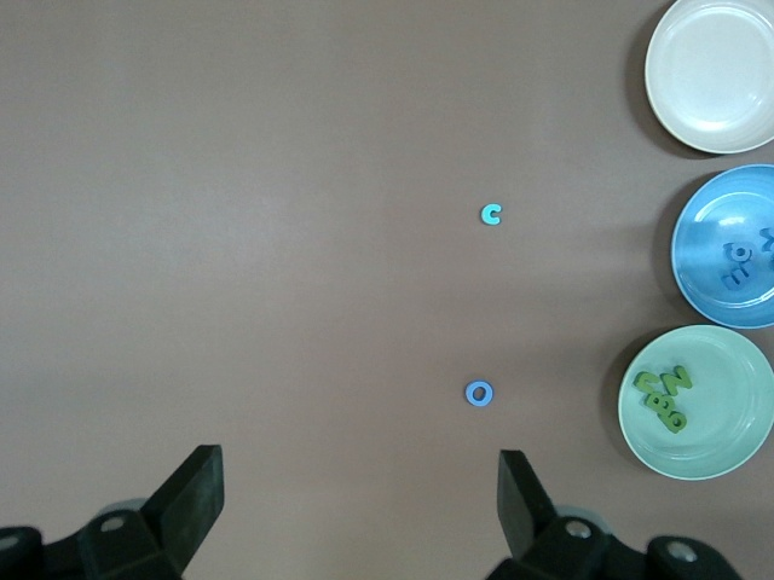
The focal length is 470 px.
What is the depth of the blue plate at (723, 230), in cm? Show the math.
Physical span ≈ 18.2 cm
Edges: (722, 173), (722, 324)
Apparent span = 324 - 173 = 151 px
Depth = focal length * physical span / apparent span = 470 * 18.2 / 151 = 56.6 cm
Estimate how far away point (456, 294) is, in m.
0.586
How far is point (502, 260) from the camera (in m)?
0.583
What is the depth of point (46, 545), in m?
0.105
